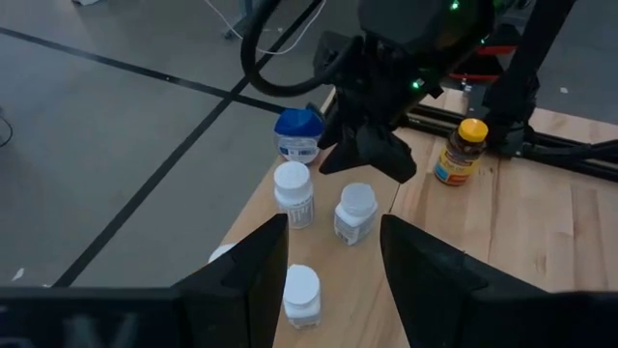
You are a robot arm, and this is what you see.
Give the depth of the white-capped bottle at pixel (x=301, y=291) relative to the camera. Answer in cm. Tell me briefly.
=> I'd estimate 29.8 cm.
Does the TCP fall short of the white bottle at pixel (x=357, y=208) after 50 cm along its heading?
=> No
Where's the blue-capped bottle at pixel (x=299, y=127) relative to the claw, left or right? Tell me briefly.
=> I'd say left.
